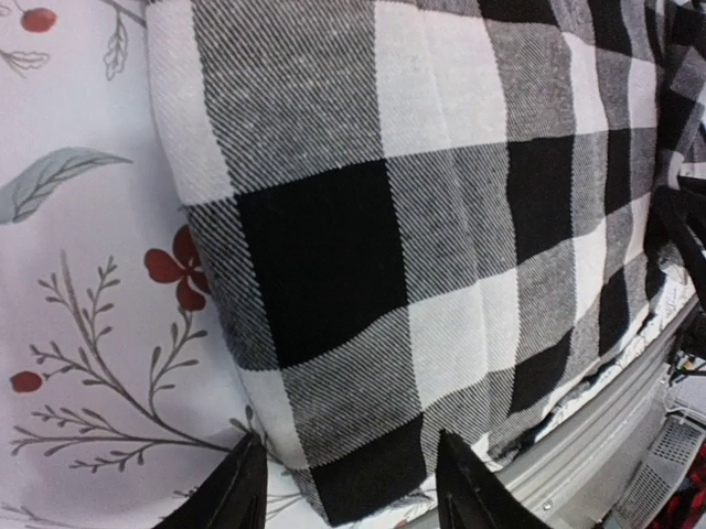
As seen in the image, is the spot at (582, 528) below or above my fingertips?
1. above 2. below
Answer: 2
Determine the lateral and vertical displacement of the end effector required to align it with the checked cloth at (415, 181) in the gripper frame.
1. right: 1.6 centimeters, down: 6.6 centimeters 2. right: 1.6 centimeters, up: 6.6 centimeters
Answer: 2
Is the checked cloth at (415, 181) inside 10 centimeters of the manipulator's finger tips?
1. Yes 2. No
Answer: 1
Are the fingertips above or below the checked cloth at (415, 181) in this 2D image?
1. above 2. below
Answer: 2
